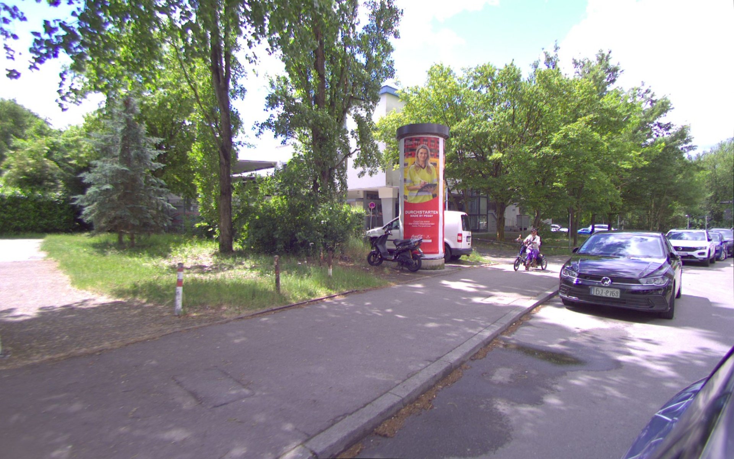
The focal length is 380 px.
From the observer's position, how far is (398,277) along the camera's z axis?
9.19m

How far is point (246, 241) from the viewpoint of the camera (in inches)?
470

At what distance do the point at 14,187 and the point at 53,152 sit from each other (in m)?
3.67

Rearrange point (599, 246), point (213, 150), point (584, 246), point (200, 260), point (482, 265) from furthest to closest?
point (213, 150), point (482, 265), point (200, 260), point (599, 246), point (584, 246)

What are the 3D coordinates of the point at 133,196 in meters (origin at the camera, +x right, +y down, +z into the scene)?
(-8.98, -1.10, 14.90)

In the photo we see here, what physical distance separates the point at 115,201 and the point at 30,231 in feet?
52.3

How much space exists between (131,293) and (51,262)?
660 centimetres

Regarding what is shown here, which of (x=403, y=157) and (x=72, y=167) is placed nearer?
(x=403, y=157)

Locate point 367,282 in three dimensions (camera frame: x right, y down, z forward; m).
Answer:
(0.10, 1.14, 7.94)

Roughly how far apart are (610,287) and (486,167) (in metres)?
18.8

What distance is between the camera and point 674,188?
2858 centimetres

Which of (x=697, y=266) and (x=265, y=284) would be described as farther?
(x=697, y=266)

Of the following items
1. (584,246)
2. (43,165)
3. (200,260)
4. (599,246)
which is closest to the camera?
(584,246)

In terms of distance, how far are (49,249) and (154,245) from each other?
2978 millimetres

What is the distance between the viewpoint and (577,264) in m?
6.84

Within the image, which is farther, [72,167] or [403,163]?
[72,167]

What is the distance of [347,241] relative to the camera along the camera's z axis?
13.3 metres

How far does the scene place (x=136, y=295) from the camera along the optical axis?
6.34 m

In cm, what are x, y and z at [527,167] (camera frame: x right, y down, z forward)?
(795, -267, 1824)

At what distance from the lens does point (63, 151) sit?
23970 mm

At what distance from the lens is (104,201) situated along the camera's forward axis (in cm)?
1287

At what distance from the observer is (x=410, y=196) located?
37.1 feet

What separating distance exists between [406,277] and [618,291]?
4.29 m
